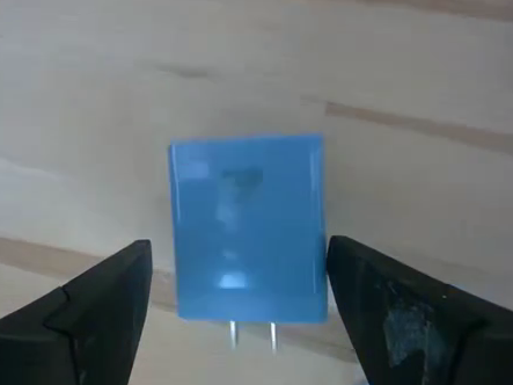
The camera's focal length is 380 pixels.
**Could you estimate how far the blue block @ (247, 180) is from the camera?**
Somewhere near 9.8 centimeters.

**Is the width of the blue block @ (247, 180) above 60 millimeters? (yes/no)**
No.

